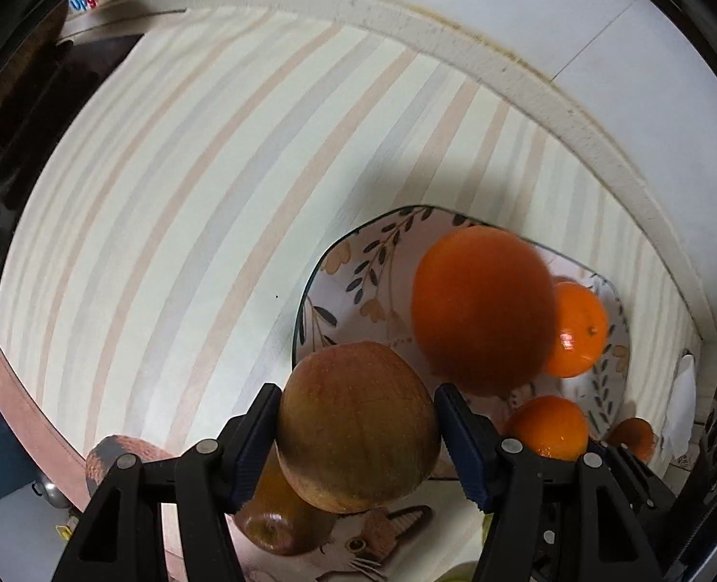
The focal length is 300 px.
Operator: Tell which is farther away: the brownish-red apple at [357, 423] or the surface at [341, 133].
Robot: surface at [341, 133]
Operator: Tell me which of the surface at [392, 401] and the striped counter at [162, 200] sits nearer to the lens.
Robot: surface at [392, 401]
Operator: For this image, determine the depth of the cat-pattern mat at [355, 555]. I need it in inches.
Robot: 6.2
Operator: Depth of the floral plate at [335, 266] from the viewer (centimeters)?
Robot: 15.4
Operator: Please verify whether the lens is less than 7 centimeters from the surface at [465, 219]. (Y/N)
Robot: N
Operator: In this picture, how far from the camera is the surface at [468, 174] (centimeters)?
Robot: 19.8
